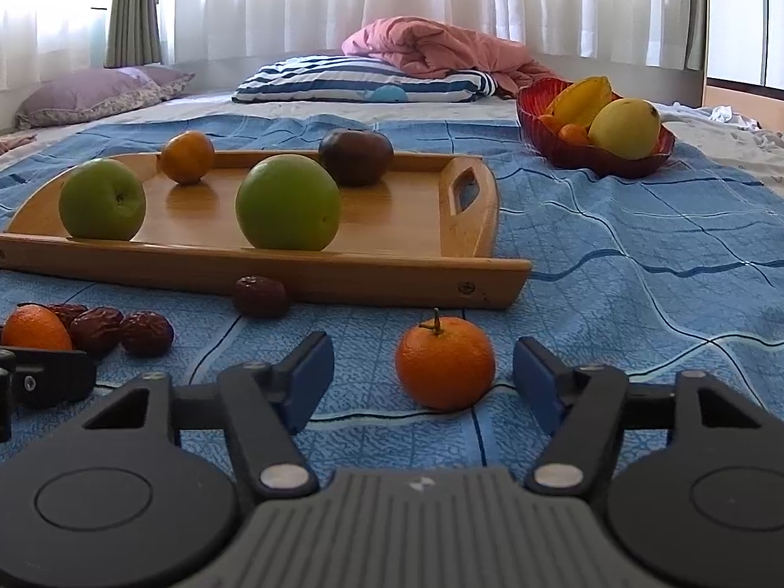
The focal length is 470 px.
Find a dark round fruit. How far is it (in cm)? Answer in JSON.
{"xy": [259, 298], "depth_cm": 21.1}
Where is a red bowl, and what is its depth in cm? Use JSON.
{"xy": [532, 101], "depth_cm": 61.4}
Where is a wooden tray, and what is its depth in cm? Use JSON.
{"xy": [396, 260], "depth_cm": 22.5}
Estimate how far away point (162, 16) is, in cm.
155.8
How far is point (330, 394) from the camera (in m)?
0.17
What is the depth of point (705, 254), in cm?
29.5
